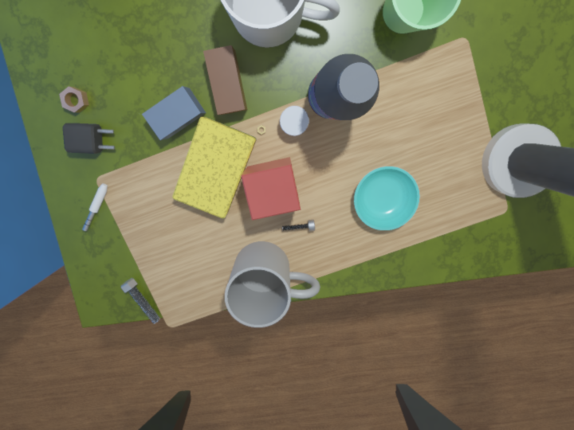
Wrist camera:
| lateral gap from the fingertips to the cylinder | right: 0.8 cm |
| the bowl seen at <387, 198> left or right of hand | right |
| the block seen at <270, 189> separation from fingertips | 29.6 cm |
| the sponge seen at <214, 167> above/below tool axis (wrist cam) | up: 4.1 cm |
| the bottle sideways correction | right: 4.7 cm |
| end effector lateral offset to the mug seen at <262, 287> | left: 3.3 cm |
